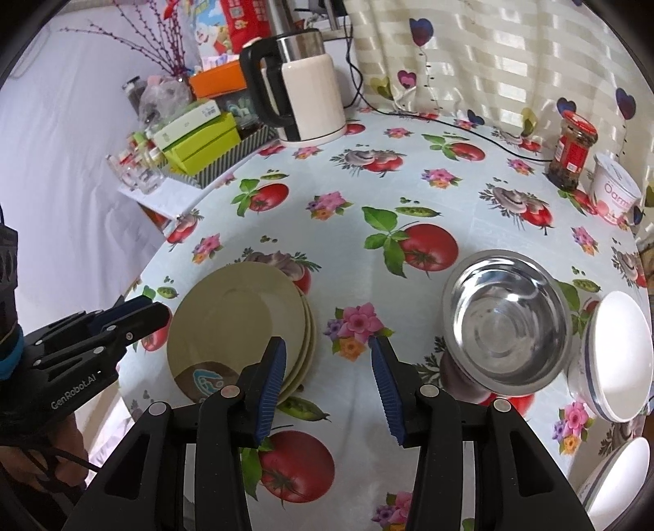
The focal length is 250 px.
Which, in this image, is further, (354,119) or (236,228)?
(354,119)

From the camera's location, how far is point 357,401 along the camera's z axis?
185 millimetres

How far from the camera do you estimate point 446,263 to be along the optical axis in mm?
237

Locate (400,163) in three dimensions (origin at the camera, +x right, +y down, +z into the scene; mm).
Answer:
(115, -177, 350)

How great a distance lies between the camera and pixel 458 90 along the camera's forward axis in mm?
349

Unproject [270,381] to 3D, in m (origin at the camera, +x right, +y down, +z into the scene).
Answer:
(-0.021, 0.039, 0.088)

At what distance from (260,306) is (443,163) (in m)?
0.337

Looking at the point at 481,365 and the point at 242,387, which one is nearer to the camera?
the point at 242,387

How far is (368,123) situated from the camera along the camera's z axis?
464mm

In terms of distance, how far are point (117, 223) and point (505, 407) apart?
1.230 m

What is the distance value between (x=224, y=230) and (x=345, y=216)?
17.7 cm

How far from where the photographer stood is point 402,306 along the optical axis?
22.3 centimetres

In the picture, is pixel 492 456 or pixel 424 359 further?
pixel 424 359

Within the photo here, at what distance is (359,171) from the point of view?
0.353 metres

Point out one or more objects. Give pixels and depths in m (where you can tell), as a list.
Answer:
- striped tray [204,143]: 0.424 m
- tomato-print tablecloth [409,196]: 0.302 m
- steel bowl [507,323]: 0.187 m
- red-lidded jar [572,151]
- white kettle [307,90]: 0.347 m
- white bowl [617,360]

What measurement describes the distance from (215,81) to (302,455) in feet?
2.432

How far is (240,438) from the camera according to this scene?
64 millimetres

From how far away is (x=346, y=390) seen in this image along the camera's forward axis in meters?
0.192
